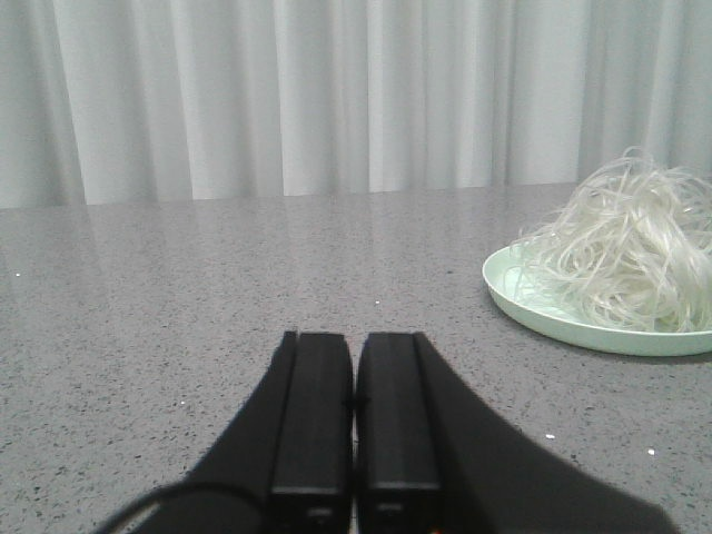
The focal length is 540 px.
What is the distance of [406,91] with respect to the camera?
0.77 m

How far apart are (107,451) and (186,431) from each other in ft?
0.12

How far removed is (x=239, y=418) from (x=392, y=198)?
686mm

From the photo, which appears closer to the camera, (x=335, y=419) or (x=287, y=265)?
(x=335, y=419)

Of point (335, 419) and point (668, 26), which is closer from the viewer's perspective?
point (335, 419)

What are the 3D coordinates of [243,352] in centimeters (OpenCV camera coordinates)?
(-7.5, 7.2, 36.0)

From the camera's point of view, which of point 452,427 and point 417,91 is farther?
point 417,91

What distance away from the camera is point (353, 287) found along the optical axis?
18.04 inches

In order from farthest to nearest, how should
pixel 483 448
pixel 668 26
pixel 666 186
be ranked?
pixel 668 26 → pixel 666 186 → pixel 483 448

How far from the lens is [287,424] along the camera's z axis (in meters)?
0.09

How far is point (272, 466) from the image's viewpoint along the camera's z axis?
0.07m

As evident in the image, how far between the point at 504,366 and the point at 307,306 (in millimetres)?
162

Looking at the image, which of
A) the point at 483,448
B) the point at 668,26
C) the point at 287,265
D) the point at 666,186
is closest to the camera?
the point at 483,448

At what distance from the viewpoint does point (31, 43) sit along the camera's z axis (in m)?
0.75

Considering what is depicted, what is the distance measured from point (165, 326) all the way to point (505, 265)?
0.892 ft

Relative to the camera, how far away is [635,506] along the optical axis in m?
0.06

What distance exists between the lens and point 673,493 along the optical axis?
0.750 feet

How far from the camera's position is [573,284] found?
376 mm

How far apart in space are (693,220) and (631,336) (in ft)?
0.32

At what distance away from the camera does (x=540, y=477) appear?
0.07 meters

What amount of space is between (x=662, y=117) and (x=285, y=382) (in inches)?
33.60

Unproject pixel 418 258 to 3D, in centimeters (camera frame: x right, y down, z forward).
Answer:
(5.9, 1.6, 51.6)

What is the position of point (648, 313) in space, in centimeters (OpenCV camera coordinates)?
(17.5, 4.3, 33.1)
